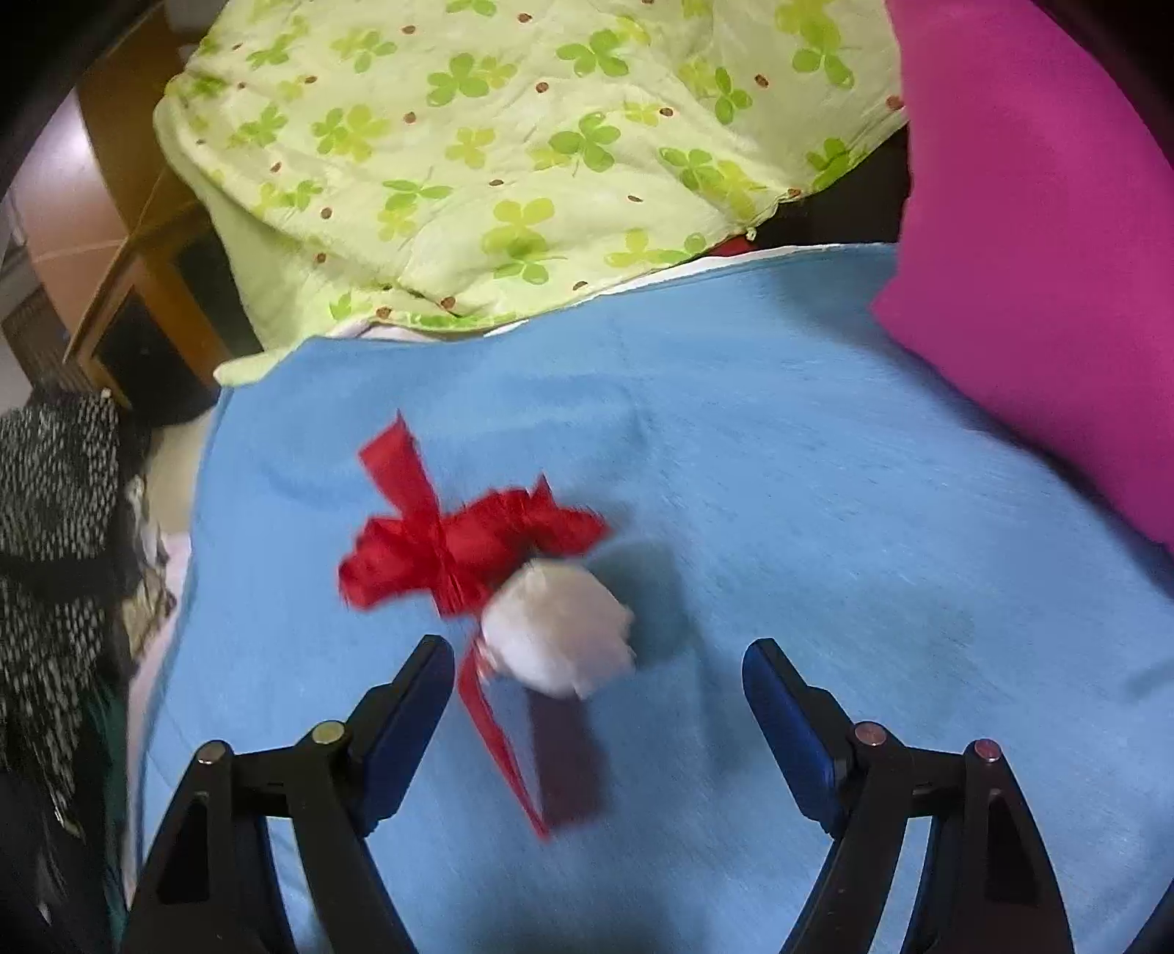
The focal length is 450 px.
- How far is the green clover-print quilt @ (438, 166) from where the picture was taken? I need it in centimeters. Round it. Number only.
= 47
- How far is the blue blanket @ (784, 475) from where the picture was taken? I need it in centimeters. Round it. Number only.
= 21
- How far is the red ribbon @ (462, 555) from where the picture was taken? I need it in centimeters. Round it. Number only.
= 19
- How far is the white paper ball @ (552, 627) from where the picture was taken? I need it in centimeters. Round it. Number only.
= 15
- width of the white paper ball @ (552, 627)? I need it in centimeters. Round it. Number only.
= 5
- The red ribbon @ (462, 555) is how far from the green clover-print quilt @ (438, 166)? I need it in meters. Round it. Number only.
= 0.61
